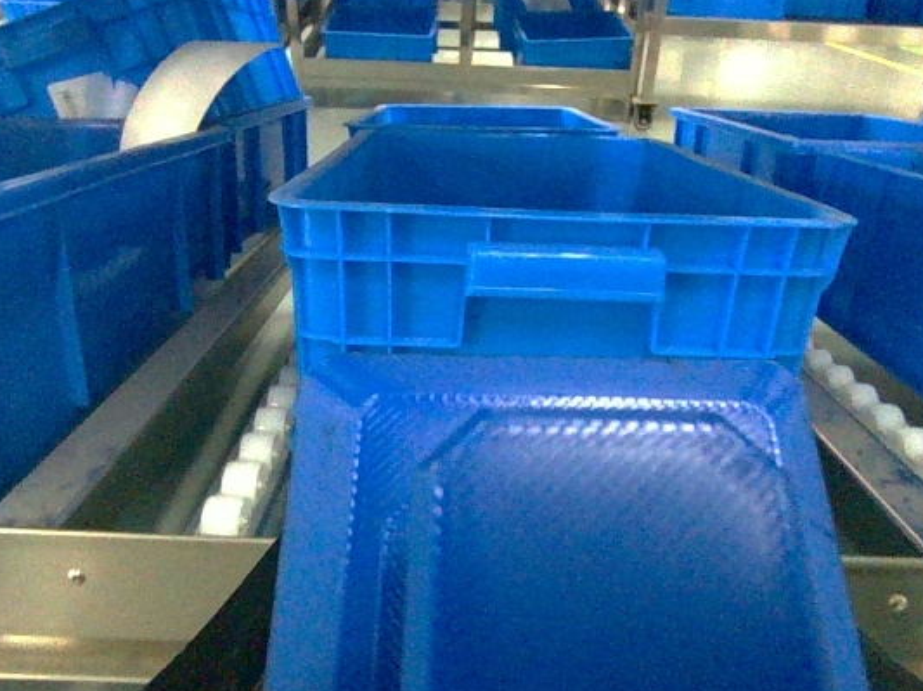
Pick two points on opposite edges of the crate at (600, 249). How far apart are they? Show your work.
True size ≈ 30.2 cm
Edge pixels: (286, 249), (842, 249)
Size in the image = 842 - 286 = 556 px
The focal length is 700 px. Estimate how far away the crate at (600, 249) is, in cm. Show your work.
Distance = focal length * true size / size in the image = 700 * 30.2 / 556 = 38.0 cm
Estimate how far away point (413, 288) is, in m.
0.385
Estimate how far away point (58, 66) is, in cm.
74.9
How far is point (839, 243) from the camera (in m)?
0.378
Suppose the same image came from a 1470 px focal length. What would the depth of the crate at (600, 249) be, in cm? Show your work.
Distance = focal length * true size / size in the image = 1470 * 30.2 / 556 = 79.8 cm
